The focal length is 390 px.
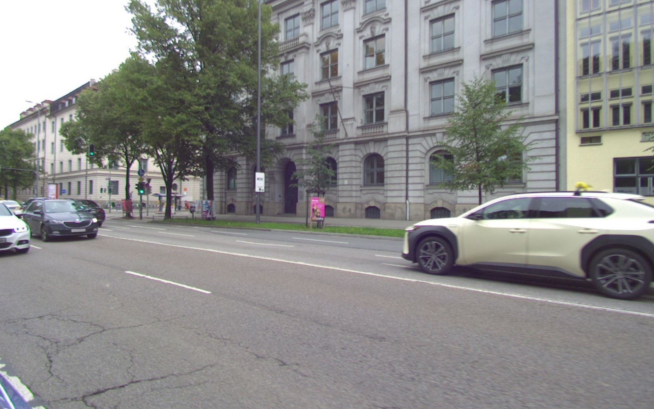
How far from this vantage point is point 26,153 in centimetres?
6200

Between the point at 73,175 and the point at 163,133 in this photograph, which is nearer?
the point at 163,133

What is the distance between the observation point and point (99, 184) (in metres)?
62.0

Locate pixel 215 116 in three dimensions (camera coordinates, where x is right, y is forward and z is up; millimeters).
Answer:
(-6978, 24034, 5353)

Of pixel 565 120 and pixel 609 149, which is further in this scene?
pixel 565 120

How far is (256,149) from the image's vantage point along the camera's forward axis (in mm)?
27798

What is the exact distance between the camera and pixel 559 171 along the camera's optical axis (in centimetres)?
2199

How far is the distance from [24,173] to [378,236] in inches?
2642

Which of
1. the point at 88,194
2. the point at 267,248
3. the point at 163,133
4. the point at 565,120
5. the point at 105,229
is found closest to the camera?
the point at 267,248

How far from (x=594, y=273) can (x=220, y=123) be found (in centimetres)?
2135

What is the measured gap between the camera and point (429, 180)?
88.0ft

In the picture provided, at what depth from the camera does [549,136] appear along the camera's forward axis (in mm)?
22196

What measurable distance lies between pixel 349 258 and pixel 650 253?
6500 millimetres

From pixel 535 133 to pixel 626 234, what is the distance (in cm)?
1883

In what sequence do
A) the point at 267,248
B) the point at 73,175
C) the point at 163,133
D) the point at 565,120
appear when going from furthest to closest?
the point at 73,175
the point at 163,133
the point at 565,120
the point at 267,248

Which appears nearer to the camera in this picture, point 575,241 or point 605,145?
point 575,241

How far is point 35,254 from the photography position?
1179 centimetres

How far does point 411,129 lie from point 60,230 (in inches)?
845

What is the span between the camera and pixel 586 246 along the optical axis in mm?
6149

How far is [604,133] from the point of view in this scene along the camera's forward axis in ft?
67.5

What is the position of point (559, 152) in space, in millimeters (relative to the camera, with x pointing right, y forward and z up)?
(12738, 21990, 2761)

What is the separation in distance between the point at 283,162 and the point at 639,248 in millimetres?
29903

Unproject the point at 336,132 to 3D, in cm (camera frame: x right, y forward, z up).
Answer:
(73, 3215, 581)
